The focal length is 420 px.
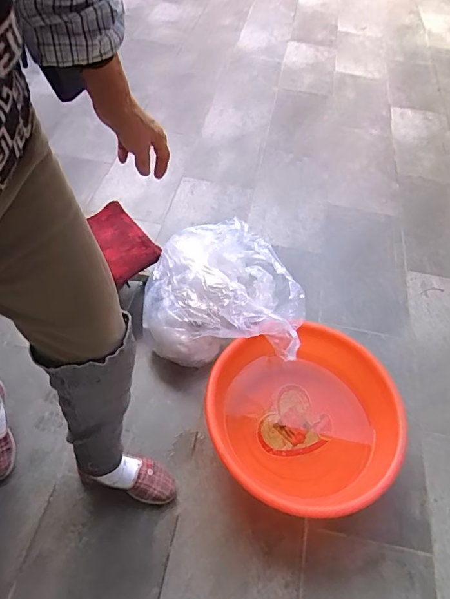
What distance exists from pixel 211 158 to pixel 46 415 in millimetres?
1396

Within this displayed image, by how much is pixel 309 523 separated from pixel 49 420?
28.81 inches

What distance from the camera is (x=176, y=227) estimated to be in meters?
1.683

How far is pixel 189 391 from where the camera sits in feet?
3.988

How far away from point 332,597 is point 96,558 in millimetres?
546

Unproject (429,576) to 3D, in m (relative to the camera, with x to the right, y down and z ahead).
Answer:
(0.480, 0.651, 0.990)

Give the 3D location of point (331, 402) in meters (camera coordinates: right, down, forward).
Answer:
(0.302, 0.292, 1.200)

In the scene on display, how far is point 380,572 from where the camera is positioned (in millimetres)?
983

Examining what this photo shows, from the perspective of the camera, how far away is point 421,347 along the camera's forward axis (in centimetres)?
145.9

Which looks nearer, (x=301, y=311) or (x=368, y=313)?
(x=301, y=311)

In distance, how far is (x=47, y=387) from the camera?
1222 millimetres

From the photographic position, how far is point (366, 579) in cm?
97.1

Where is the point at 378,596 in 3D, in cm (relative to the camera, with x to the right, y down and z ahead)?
(34.9, 67.5, 95.7)

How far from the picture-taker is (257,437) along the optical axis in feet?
3.769

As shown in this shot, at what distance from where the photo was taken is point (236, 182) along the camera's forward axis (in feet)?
6.380

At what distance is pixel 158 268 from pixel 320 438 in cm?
66.3

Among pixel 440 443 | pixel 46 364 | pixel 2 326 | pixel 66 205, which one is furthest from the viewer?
pixel 2 326

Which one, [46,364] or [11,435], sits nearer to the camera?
[46,364]

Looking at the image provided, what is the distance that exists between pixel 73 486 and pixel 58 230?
764 millimetres

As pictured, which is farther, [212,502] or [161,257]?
[161,257]

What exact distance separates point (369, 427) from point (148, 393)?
61.3 centimetres

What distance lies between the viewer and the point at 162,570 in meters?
0.960

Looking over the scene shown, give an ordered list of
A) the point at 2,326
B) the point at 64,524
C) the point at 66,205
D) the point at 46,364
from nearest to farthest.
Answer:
the point at 66,205 → the point at 46,364 → the point at 64,524 → the point at 2,326
